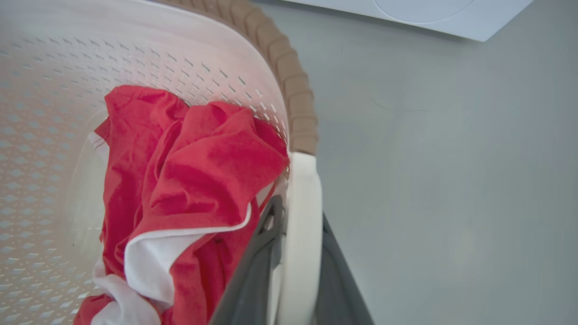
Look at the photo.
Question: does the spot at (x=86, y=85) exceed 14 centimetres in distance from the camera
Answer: yes

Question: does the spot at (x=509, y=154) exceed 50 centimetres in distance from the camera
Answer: no

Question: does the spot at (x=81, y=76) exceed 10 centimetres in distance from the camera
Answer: yes

